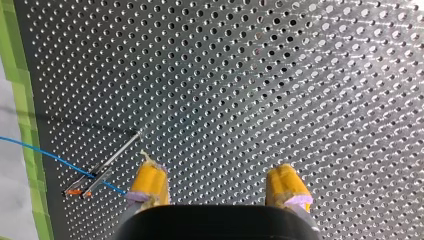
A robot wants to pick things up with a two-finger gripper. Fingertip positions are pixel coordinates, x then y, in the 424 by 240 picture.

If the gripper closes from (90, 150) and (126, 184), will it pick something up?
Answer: No

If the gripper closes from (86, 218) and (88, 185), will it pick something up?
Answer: No

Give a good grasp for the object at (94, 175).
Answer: [[88, 198], [89, 160]]

